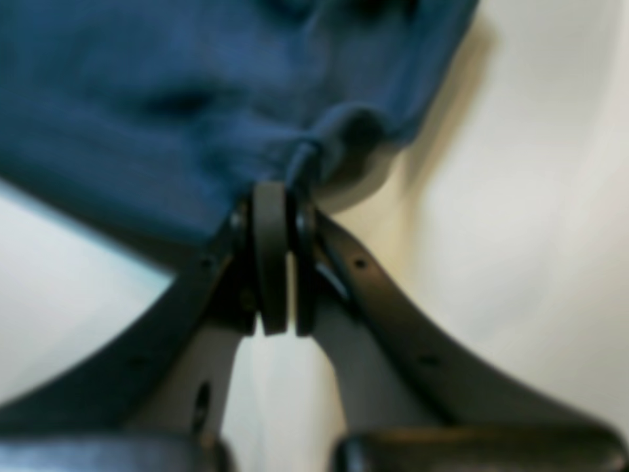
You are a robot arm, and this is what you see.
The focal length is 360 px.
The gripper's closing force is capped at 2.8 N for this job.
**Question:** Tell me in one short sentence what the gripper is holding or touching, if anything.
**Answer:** The gripper is pinching part of a dark blue cloth.

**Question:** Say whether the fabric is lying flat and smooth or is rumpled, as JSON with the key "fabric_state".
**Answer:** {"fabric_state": "rumpled"}

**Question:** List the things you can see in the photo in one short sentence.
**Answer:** A dark blue cloth, a pale surface and a black gripper are in view.

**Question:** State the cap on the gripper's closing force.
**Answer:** 2.8 N

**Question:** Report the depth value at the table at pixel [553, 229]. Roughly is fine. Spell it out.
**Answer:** Seven inches.

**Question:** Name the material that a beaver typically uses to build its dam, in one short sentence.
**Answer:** A beaver typically builds its dam from branches and mud.

